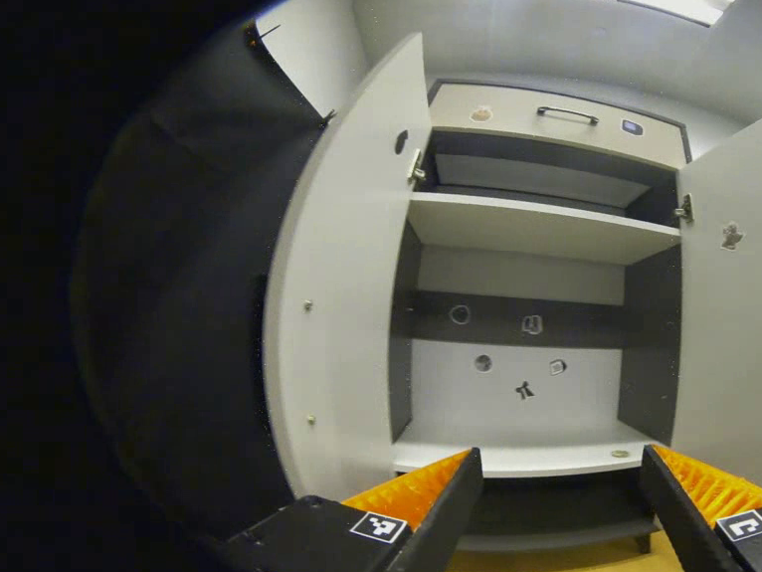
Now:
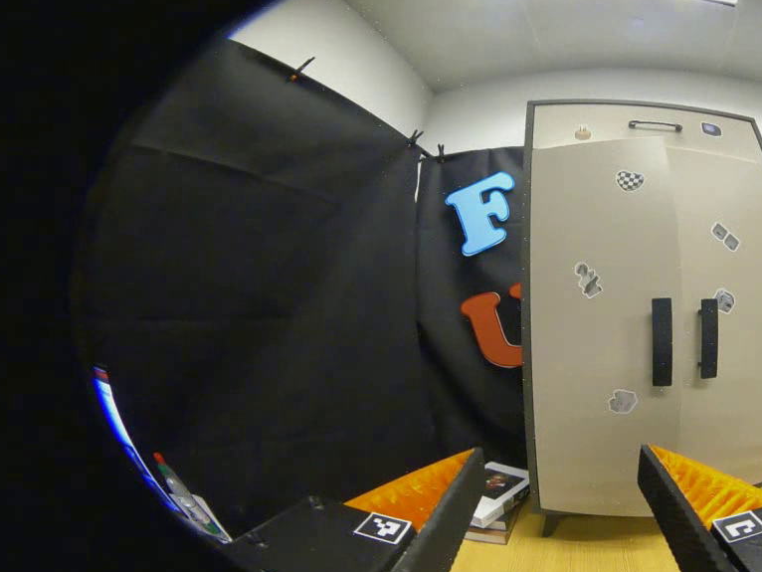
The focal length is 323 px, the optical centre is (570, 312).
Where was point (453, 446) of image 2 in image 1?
hidden
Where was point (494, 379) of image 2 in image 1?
hidden
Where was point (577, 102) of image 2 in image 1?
[489, 84]
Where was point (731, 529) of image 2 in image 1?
on the gripper
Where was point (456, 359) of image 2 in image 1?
hidden
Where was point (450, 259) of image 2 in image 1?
hidden
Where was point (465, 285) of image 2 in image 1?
hidden
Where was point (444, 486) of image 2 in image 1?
on the gripper
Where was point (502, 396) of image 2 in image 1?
hidden
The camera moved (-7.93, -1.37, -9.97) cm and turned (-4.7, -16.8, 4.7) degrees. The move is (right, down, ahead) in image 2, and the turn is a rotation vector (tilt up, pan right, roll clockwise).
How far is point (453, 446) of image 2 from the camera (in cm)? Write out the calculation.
In image 1: hidden, so can't triangulate
Estimated depth ~ 110.8 cm
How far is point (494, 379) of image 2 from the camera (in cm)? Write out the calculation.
In image 1: hidden, so can't triangulate
Estimated depth ~ 111.5 cm
